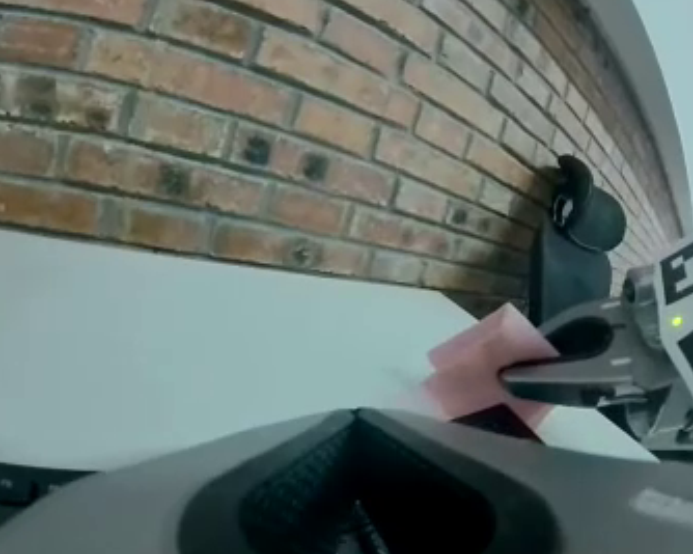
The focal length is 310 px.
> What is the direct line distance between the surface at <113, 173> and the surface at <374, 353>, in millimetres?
346
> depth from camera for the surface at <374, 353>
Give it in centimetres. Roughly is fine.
31
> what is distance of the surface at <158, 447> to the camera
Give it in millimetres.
145
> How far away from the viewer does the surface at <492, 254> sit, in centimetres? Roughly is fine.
63
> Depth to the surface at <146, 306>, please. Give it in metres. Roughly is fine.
0.25
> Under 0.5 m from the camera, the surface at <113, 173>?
yes
